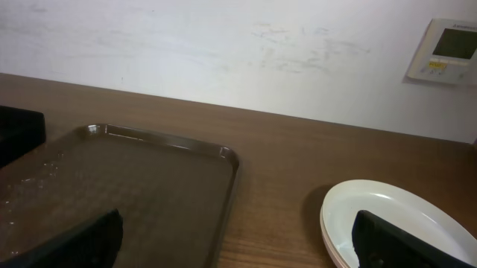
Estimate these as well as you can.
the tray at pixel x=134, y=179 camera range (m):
0.353
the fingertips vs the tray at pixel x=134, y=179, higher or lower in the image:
lower
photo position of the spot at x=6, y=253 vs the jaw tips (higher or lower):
lower
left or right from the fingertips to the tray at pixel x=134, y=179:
left
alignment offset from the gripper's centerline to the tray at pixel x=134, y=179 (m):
0.150 left; 0.137 down
